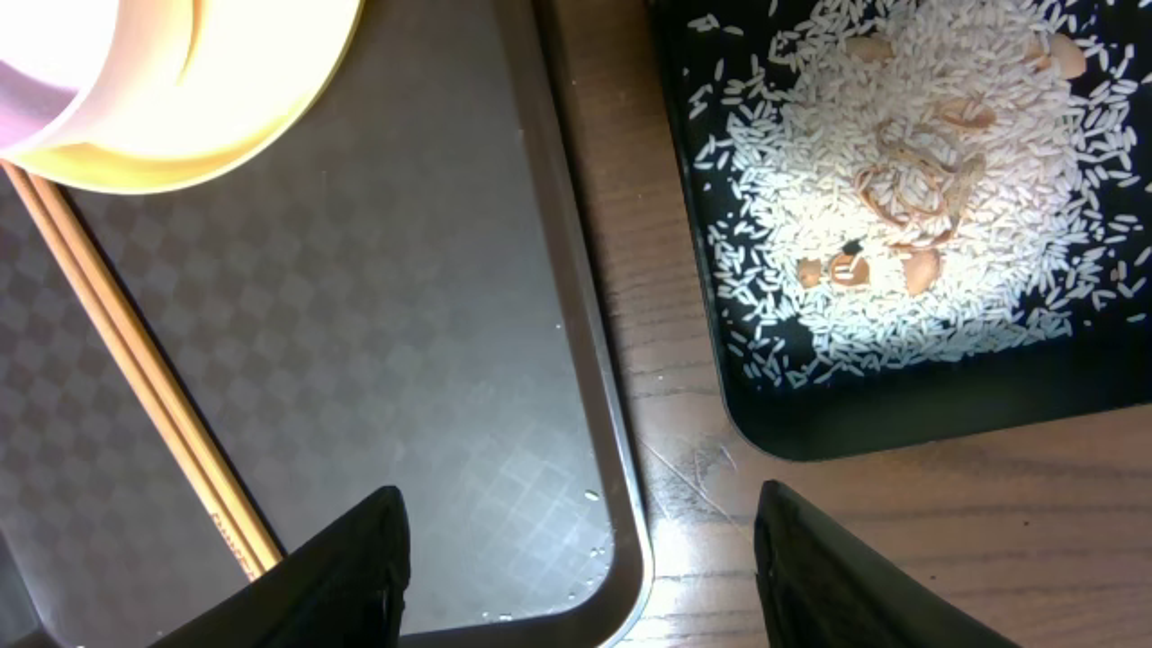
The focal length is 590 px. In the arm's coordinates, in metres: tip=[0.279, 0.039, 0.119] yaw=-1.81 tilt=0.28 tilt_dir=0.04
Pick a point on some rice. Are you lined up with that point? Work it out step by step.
Rice: pixel (1057, 144)
Spot straight below the gripper: (598, 361)
Gap right in the image ≈ 0.150 m
Gap up in the image ≈ 0.079 m
Image right, in the arm's axes = (cos(yaw), sin(yaw)) = (cos(-1.81), sin(-1.81)) = (-0.237, -0.972)
Image up, in the arm's axes = (-sin(yaw), cos(yaw)) = (0.972, -0.237)
Move = gap right * image right + gap up * image up = 0.150 * (-0.237, -0.972) + 0.079 * (0.972, -0.237) = (0.041, -0.165) m
Target = tip + move = (0.279, 0.039) + (0.041, -0.165) = (0.320, -0.126) m
Distance to move = sqrt(0.041^2 + (-0.165)^2) = 0.170 m
Lined up (within 0.02 m)? 0.170 >= 0.02, so no
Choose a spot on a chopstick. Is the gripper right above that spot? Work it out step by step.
Chopstick: pixel (121, 332)
Spot straight below the gripper: (598, 361)
Gap right in the image ≈ -0.195 m
Gap up in the image ≈ 0.006 m
Image right, in the arm's axes = (cos(yaw), sin(yaw)) = (cos(-1.81), sin(-1.81)) = (-0.237, -0.972)
Image up, in the arm's axes = (-sin(yaw), cos(yaw)) = (0.972, -0.237)
Move = gap right * image right + gap up * image up = -0.195 * (-0.237, -0.972) + 0.006 * (0.972, -0.237) = (0.052, 0.188) m
Target = tip + move = (0.279, 0.039) + (0.052, 0.188) = (0.331, 0.227) m
Distance to move = sqrt(0.052^2 + 0.188^2) = 0.195 m
Lined up (within 0.02 m)? 0.195 >= 0.02, so no
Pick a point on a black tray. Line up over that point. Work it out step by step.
Black tray: pixel (1082, 375)
Spot straight below the gripper: (598, 361)
Gap right in the image ≈ 0.158 m
Gap up in the image ≈ 0.005 m, after correcting for the viewing angle (in raw pixels, the point is below the landing spot)
Image right, in the arm's axes = (cos(yaw), sin(yaw)) = (cos(-1.81), sin(-1.81)) = (-0.237, -0.972)
Image up, in the arm's axes = (-sin(yaw), cos(yaw)) = (0.972, -0.237)
Move = gap right * image right + gap up * image up = 0.158 * (-0.237, -0.972) + 0.005 * (0.972, -0.237) = (-0.033, -0.155) m
Target = tip + move = (0.279, 0.039) + (-0.033, -0.155) = (0.246, -0.116) m
Distance to move = sqrt((-0.033)^2 + (-0.155)^2) = 0.158 m
Lined up before the move (within 0.02 m)? 0.158 >= 0.02, so no
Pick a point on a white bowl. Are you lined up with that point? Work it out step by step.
White bowl: pixel (126, 56)
Spot straight below the gripper: (598, 361)
Gap right in the image ≈ -0.141 m
Gap up in the image ≈ 0.100 m
Image right, in the arm's axes = (cos(yaw), sin(yaw)) = (cos(-1.81), sin(-1.81)) = (-0.237, -0.972)
Image up, in the arm's axes = (-sin(yaw), cos(yaw)) = (0.972, -0.237)
Move = gap right * image right + gap up * image up = -0.141 * (-0.237, -0.972) + 0.100 * (0.972, -0.237) = (0.131, 0.113) m
Target = tip + move = (0.279, 0.039) + (0.131, 0.113) = (0.410, 0.152) m
Distance to move = sqrt(0.131^2 + 0.113^2) = 0.173 m
Lined up (within 0.02 m)? 0.173 >= 0.02, so no
